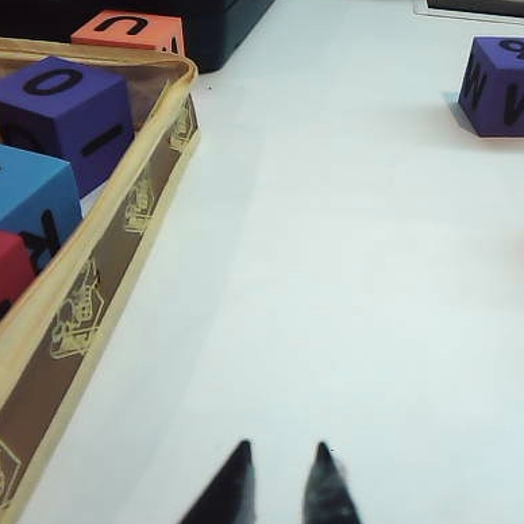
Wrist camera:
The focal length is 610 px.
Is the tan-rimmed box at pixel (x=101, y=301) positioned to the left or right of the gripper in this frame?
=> left
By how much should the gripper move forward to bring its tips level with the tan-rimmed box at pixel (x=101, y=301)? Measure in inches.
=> 5.5
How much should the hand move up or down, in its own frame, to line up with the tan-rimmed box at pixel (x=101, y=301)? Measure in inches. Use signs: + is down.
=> 2.9
